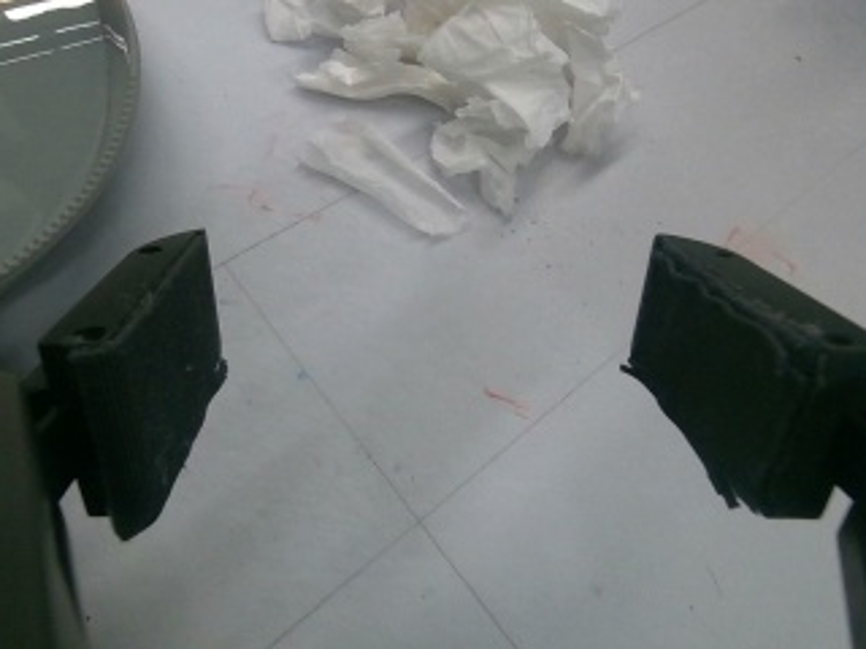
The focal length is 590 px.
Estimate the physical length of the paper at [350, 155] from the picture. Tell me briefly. Best guess, 56 millimetres.
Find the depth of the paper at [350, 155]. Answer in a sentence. Its depth is about 190 millimetres.
